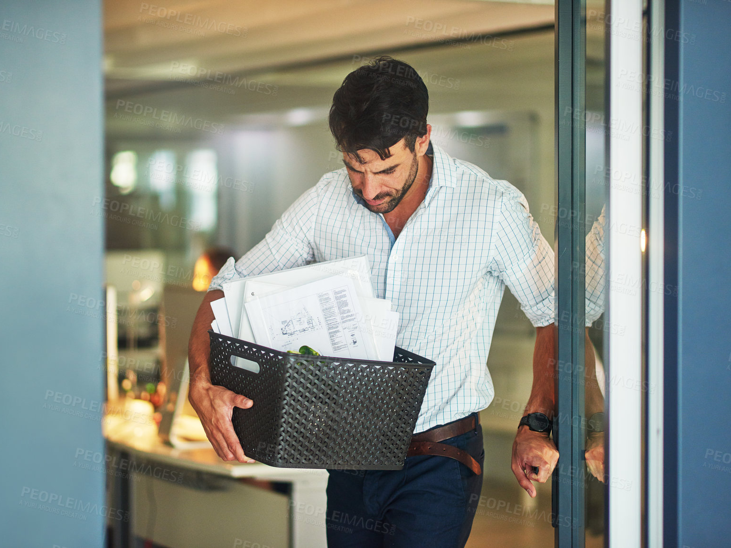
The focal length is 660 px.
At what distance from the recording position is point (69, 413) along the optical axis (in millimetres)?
789

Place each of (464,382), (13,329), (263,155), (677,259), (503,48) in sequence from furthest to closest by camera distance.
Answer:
(263,155), (503,48), (464,382), (677,259), (13,329)

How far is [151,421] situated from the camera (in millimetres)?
2949

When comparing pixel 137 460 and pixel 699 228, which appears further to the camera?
pixel 137 460

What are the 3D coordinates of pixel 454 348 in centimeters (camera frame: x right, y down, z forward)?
(20, 17, 148)

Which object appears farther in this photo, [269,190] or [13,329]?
[269,190]

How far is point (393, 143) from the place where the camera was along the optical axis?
1.38 metres

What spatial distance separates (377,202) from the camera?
1421mm

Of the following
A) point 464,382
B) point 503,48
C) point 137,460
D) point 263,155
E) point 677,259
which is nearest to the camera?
point 677,259

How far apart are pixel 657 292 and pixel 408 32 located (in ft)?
9.54

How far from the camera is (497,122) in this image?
12.0 ft

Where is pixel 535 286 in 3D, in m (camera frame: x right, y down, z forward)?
(0.36, 0.03, 1.42)

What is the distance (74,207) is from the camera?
2.62 ft

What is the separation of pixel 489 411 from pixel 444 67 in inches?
99.8

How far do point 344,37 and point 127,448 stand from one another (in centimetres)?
271

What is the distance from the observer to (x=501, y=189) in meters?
1.47

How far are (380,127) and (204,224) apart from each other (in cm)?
457

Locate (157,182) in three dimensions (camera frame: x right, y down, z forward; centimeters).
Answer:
(-181, -80, 579)

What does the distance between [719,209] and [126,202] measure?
17.8 ft

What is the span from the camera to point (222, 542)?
2.47m

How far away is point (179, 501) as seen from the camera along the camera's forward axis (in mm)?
2609

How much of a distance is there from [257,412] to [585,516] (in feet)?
2.06

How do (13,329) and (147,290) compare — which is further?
(147,290)
